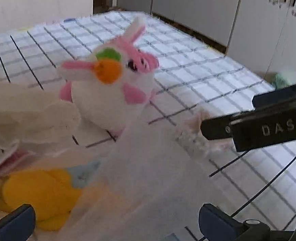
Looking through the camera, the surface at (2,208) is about 0.17 m away.
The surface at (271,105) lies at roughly 0.16 m from the camera.
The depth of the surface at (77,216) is 0.17 m.
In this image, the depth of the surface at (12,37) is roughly 0.45 m.
